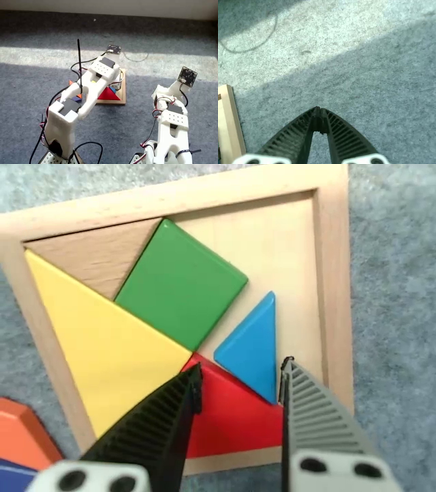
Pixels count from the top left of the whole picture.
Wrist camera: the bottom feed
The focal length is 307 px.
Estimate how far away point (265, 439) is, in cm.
13.5
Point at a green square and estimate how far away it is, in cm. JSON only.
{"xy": [181, 287], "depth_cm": 11.0}
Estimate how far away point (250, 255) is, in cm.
11.4
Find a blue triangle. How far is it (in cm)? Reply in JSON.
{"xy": [251, 349], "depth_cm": 11.5}
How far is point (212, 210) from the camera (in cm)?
10.8
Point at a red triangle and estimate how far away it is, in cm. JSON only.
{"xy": [231, 421], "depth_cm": 13.1}
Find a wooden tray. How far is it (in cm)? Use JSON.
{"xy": [334, 267], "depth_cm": 11.0}
